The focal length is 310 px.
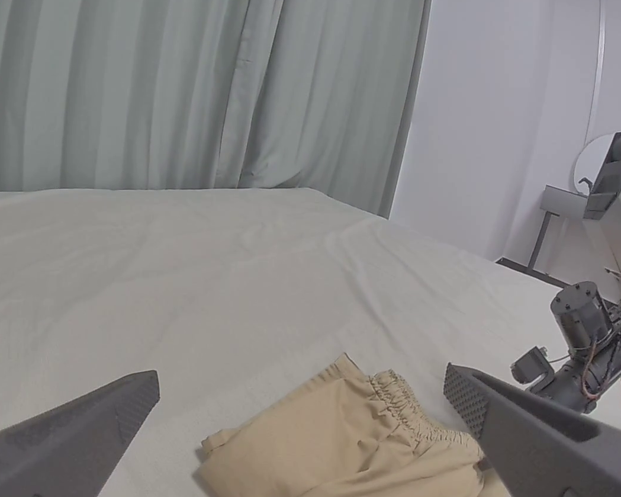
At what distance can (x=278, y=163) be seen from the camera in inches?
57.50

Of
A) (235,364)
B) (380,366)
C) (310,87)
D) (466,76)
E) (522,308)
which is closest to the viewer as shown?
(235,364)

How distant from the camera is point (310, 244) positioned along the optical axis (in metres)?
0.845

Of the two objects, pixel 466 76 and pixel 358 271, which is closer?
pixel 358 271

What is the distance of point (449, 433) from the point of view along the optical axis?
309 millimetres

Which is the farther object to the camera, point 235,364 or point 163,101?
point 163,101

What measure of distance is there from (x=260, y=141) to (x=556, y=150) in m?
2.205

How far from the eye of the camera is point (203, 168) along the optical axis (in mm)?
1253

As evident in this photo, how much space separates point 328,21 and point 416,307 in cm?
143.5

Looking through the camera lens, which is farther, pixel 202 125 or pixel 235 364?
pixel 202 125

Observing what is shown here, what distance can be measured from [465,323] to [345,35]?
152.0 cm

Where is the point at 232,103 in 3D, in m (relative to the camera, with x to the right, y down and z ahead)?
(-0.322, -0.596, 1.166)

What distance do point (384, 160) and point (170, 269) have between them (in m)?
1.756

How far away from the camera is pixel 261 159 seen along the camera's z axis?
1396 millimetres

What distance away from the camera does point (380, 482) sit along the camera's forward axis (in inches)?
9.38

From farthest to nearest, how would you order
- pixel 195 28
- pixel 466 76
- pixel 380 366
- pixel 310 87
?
pixel 466 76 → pixel 310 87 → pixel 195 28 → pixel 380 366

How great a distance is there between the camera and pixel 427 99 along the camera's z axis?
1.919m

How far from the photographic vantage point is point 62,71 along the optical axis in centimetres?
70.3

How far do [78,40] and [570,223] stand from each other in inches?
117.10

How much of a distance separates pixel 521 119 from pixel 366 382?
1.973 meters

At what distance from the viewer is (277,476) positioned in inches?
8.80

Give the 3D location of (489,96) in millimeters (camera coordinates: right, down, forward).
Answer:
(1155, -938, 1659)

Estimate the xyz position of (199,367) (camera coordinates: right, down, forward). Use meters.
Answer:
(-0.134, 0.148, 0.354)
